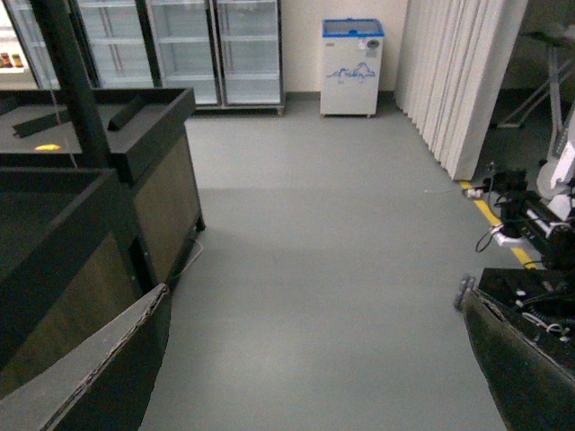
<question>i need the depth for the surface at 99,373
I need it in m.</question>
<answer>0.068 metres</answer>
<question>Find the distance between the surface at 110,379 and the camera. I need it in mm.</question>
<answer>71 millimetres</answer>
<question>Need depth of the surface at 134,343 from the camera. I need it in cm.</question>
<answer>7.9 centimetres</answer>
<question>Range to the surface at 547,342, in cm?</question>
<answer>7.5 centimetres</answer>
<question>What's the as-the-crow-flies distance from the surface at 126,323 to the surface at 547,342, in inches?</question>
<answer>3.6 inches</answer>
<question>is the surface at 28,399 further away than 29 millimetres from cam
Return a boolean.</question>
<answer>True</answer>
